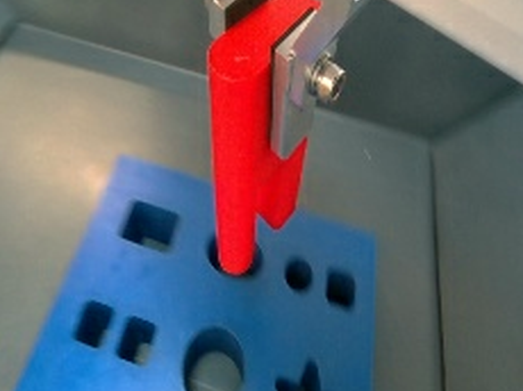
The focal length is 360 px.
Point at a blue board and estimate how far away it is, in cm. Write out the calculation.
Position in the image: (144, 296)
Opposite edges: (48, 317), (374, 317)
Size in the image = 374 - 48 = 326 px
Real size ≈ 23.5 cm
Distance from the camera = focal length · real size / size in the image = 360 · 23.5 / 326 = 26.0 cm
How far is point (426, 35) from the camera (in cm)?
34.2
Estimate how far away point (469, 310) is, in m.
0.294
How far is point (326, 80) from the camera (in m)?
0.113
